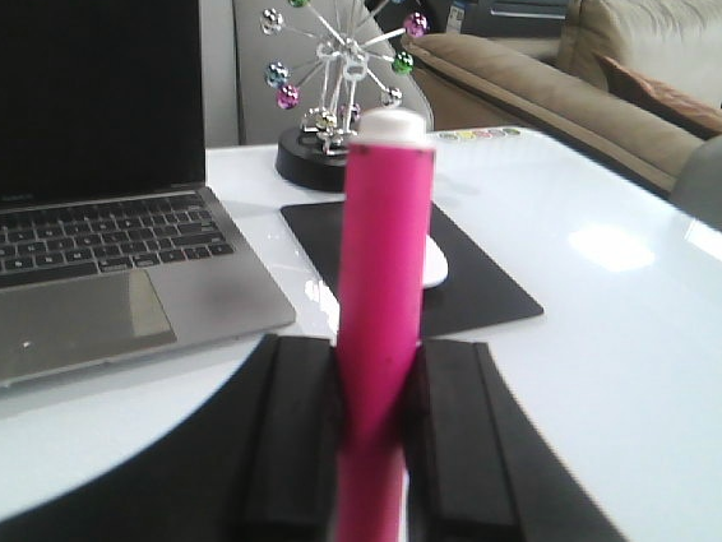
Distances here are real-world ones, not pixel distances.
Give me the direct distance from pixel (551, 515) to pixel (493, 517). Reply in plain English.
The distance from pixel (551, 515) to pixel (493, 517) is 0.7 centimetres.
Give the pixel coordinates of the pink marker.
(382, 336)
